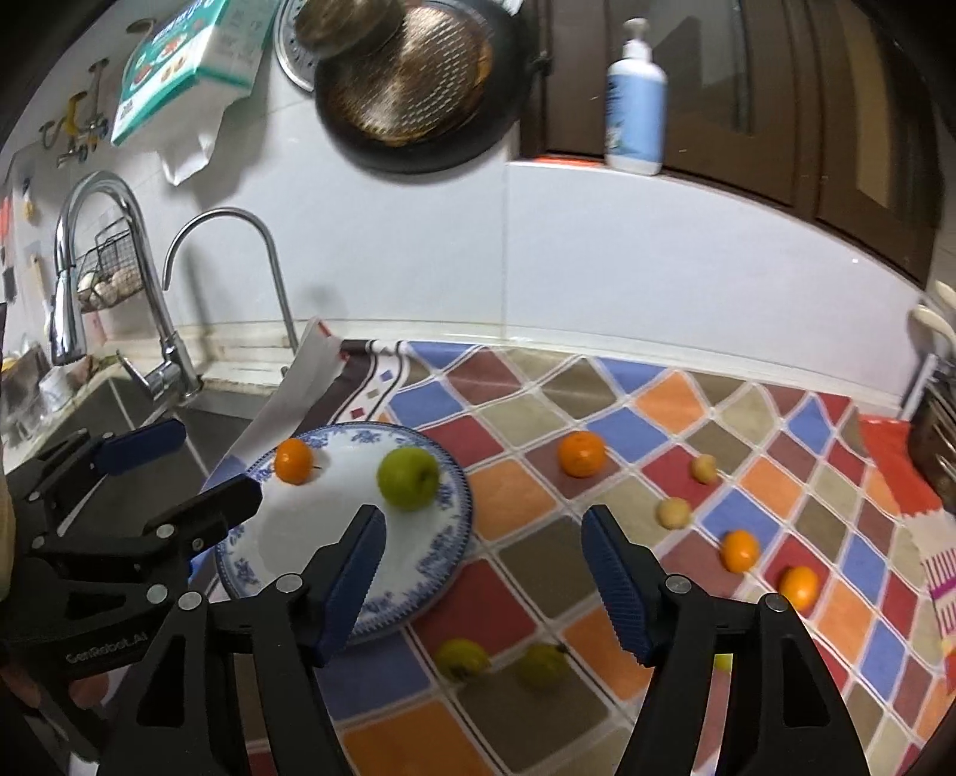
> To push the green apple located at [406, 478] toward the small orange located at [582, 453], which side of the green apple does my hand go on, left or right, from the camera's view?
left
> Which way would a fan aimed from the small orange located at [582, 453] at the green apple push the air, left or right as seen by the camera?
left
